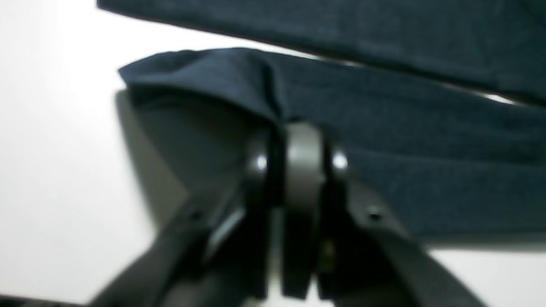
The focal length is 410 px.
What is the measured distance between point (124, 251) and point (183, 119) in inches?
2.00

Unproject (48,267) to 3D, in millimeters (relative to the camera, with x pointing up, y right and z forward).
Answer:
(-37, -72, 133)

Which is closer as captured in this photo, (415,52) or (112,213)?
(112,213)

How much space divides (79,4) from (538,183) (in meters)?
0.223

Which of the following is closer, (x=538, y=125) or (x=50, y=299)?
(x=50, y=299)

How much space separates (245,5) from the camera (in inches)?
7.48

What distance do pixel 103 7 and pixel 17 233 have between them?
9.2 centimetres

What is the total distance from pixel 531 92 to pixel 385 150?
4.19 inches

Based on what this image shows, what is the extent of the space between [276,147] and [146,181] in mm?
61

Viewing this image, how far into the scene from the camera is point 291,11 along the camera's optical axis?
197mm

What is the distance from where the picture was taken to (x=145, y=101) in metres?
0.156

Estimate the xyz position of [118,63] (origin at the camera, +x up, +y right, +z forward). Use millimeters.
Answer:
(34, -59, 164)

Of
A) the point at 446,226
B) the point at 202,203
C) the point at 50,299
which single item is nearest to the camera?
the point at 202,203

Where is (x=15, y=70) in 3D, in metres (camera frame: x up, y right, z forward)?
(0.029, -0.092, 0.152)

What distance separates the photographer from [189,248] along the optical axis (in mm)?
76

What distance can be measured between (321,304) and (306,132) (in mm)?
79

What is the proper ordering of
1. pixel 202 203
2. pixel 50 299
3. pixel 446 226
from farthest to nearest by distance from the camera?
1. pixel 446 226
2. pixel 50 299
3. pixel 202 203

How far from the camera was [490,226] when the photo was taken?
18.5 cm

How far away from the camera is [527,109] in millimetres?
219

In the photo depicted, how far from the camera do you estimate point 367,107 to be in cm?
19.0

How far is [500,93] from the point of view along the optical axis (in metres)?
0.221

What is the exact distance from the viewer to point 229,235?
87 mm

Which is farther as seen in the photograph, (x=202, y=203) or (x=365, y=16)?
(x=365, y=16)
